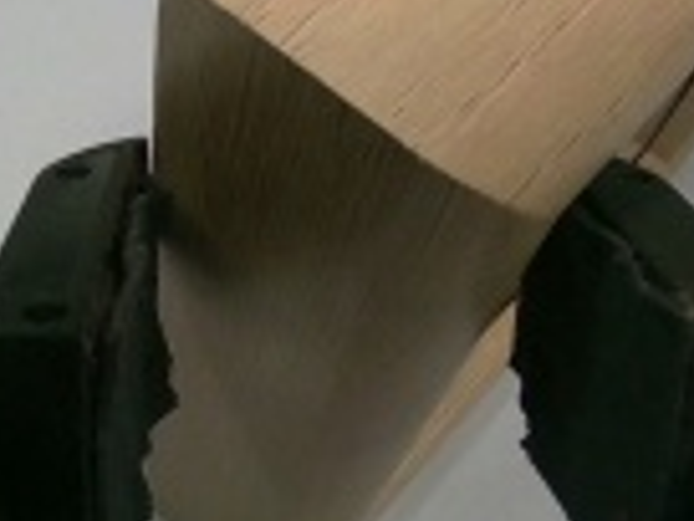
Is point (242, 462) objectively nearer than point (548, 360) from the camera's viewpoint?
No

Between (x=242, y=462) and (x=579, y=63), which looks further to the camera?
(x=242, y=462)

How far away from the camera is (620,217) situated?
0.085 metres

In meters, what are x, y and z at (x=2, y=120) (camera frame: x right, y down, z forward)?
(-0.069, -0.028, 0.214)

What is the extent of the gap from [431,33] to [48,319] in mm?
32

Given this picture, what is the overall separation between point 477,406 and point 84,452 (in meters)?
0.126

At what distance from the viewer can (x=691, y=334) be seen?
0.072 m

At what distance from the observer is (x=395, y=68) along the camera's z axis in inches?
2.80

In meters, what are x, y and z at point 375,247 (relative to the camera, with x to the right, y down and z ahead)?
(0.002, -0.001, 0.080)

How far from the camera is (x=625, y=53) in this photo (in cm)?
7.6

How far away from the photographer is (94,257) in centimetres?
8.2

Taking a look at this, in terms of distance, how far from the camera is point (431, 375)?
0.315ft

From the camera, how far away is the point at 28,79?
0.724 feet

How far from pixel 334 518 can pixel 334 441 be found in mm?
25

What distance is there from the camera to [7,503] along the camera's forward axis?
0.075 m

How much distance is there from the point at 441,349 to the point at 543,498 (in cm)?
10.3

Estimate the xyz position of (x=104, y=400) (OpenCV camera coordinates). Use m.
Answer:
(-0.017, 0.010, 0.076)

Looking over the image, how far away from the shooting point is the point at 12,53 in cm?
22.3
